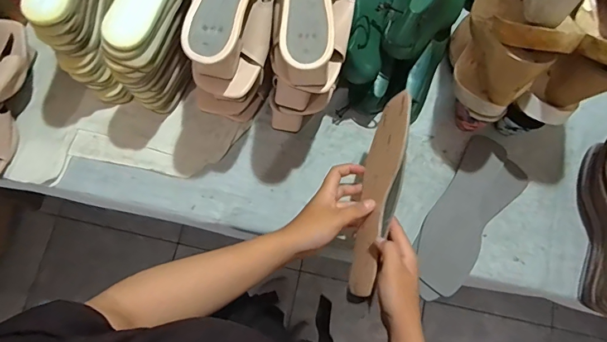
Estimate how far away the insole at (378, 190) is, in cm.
51.4
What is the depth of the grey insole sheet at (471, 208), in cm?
63.4
